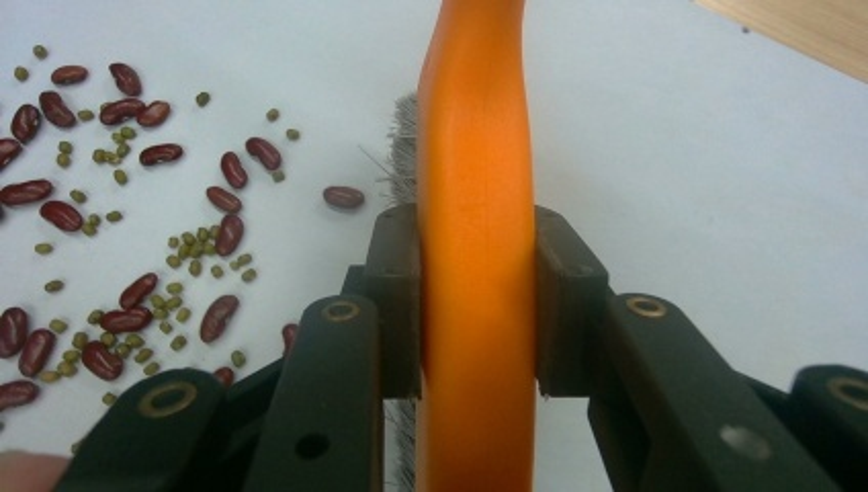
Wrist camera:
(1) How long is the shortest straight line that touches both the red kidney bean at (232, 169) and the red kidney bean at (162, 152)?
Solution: 1.6 cm
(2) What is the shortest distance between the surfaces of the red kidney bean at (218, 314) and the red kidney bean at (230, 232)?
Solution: 1.7 cm
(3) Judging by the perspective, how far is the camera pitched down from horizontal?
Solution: 71 deg
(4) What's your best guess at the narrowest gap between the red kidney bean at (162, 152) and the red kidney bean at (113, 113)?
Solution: 1.7 cm
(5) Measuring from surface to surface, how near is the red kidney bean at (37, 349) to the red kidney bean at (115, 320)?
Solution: 1.5 cm
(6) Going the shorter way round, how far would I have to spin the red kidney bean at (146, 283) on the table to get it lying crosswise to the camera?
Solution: 50 deg
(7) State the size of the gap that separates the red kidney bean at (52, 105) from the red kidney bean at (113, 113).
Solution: 1.0 cm
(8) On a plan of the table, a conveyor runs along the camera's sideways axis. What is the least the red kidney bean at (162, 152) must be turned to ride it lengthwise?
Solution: 17 deg
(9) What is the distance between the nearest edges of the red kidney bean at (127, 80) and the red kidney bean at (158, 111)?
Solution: 0.9 cm
